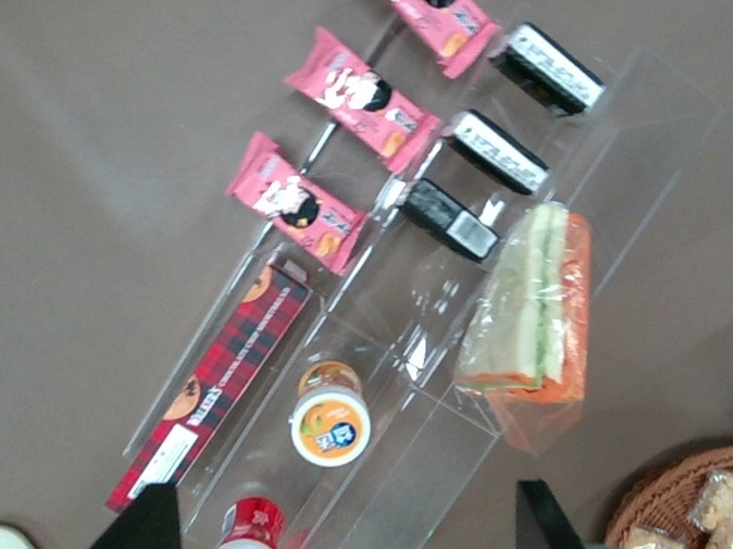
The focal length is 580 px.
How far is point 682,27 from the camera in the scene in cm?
53.6

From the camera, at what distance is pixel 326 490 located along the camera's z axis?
0.561 m

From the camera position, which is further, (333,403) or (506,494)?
(506,494)

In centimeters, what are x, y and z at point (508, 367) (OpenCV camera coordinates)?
(7.9, 5.2, 31.6)

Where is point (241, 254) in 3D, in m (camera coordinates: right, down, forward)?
(-0.118, -0.019, 0.548)

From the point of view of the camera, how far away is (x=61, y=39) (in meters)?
0.517

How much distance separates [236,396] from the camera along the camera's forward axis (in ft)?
1.493

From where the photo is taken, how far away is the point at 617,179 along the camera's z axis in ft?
1.822

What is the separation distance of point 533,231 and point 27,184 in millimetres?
448

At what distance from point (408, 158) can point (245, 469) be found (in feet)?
1.075

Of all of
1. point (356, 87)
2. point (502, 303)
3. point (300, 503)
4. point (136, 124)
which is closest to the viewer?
point (502, 303)

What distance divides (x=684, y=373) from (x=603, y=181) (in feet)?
0.731

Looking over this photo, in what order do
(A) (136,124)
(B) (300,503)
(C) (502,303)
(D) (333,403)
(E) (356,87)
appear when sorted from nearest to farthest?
(C) (502,303) < (D) (333,403) < (E) (356,87) < (A) (136,124) < (B) (300,503)

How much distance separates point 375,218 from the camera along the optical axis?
1.777 ft

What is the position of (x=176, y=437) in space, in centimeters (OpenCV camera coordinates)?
(-14.9, 12.9, 45.4)

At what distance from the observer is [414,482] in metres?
0.583

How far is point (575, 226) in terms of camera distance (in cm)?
38.7

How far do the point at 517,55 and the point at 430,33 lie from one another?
0.319 ft

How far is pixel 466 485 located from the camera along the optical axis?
1.933ft

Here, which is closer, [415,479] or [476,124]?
[476,124]

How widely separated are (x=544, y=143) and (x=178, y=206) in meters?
0.350

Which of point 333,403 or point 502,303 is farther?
point 333,403

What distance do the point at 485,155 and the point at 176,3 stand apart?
12.45 inches
